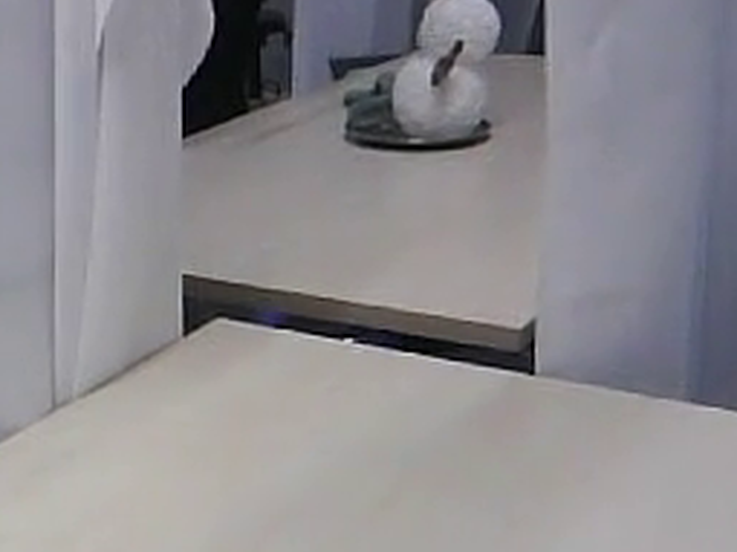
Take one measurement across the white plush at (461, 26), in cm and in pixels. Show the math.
Physical span ≈ 10.6 cm
Edge pixels: (424, 18), (498, 34)
Span in pixels = √((498 − 424)² + (34 − 18)²) = 76 px
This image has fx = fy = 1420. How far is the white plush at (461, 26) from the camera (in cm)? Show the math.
Distance = focal length × physical span ÷ span in pixels = 1420 × 10.6 ÷ 76 = 198.1 cm
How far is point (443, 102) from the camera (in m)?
1.980
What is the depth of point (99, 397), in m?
1.174
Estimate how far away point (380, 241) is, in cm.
156.5
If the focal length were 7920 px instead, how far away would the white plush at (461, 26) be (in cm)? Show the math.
Distance = focal length × physical span ÷ span in pixels = 7920 × 10.6 ÷ 76 = 1104.6 cm
